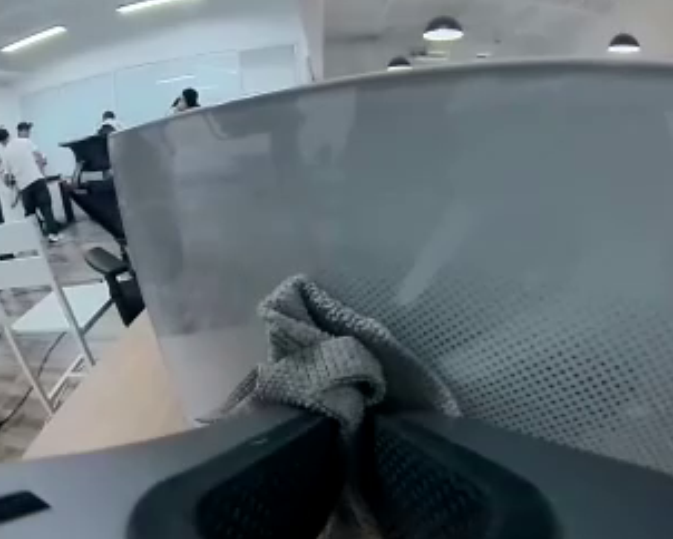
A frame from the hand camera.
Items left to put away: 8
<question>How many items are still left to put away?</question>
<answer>8 items</answer>
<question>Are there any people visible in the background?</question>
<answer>Yes, on the left.</answer>
<question>quick q: the crumpled grey knitted cloth seen at column 315, row 350 farther from cam than point column 232, row 190?</question>
<answer>nope</answer>
<question>As seen in the photo, which lies farther from the camera: point column 366, row 128 or point column 235, row 194?</question>
<answer>point column 235, row 194</answer>
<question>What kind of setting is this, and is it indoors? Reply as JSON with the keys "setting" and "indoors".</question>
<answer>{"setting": "office-like room", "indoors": true}</answer>
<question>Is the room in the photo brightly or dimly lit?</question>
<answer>The room is brightly lit.</answer>
